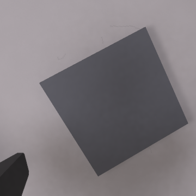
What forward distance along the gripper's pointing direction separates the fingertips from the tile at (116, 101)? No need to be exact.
8 centimetres.
